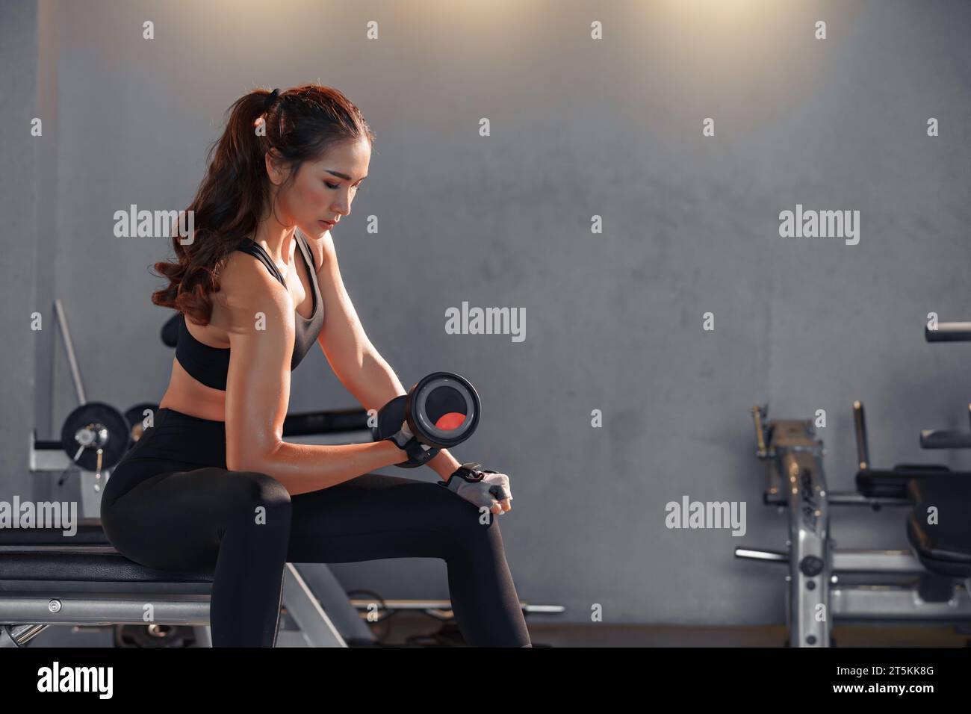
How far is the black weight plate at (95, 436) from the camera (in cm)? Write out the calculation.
Edge pixels: (95, 401), (95, 472)
Physical span ≈ 20.5 cm
Apparent span = 472 - 401 = 71 px
Focal length ≈ 970 px
Depth = focal length × physical span / apparent span = 970 × 20.5 / 71 = 280.1 cm
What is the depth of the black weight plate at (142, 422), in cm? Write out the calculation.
Edge pixels: (134, 404), (134, 442)
Physical span ≈ 11.4 cm
Apparent span = 442 - 404 = 38 px
Depth = focal length × physical span / apparent span = 970 × 11.4 / 38 = 291.0 cm
